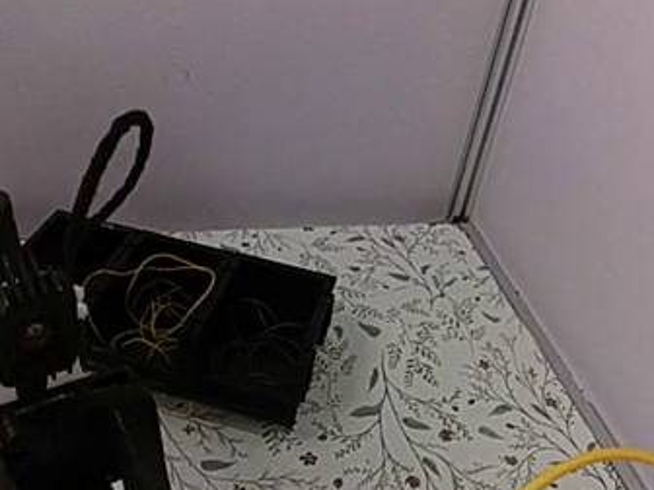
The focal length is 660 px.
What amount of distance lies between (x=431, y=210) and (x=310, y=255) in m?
0.27

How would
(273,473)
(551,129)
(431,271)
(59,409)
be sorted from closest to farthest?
(59,409) < (273,473) < (551,129) < (431,271)

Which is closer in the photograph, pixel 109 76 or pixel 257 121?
pixel 109 76

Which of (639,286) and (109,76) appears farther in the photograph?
(109,76)

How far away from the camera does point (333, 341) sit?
77.1 cm

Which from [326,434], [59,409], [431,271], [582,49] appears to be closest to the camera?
[59,409]

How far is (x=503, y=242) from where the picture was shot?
950mm

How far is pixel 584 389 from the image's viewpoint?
749 millimetres

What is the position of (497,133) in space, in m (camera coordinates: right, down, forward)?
(0.249, -0.168, 0.953)

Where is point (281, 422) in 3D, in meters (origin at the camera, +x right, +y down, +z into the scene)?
(-0.047, 0.172, 0.631)

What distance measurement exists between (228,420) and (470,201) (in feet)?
1.85

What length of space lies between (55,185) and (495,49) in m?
0.66

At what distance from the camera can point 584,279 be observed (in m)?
0.76

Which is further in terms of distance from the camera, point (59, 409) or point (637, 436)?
point (637, 436)

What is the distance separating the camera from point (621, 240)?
689 millimetres

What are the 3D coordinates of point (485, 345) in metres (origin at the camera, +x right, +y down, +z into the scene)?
(0.195, 0.124, 0.796)

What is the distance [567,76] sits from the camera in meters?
0.78

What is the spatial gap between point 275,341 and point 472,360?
0.23 m

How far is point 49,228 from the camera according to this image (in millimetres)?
752

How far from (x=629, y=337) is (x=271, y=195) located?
0.55 m

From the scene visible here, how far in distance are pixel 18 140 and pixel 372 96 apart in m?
0.50

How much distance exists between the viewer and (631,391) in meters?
0.67

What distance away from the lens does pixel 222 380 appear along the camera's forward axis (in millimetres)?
684
